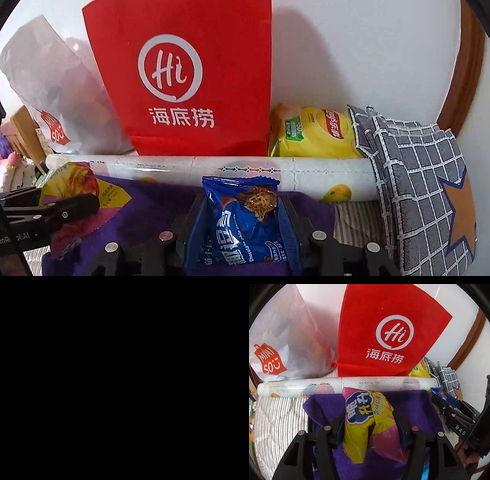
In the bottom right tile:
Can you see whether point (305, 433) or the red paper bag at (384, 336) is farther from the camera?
the red paper bag at (384, 336)
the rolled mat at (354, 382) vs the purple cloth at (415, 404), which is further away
the purple cloth
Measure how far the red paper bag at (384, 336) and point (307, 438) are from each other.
205 millimetres
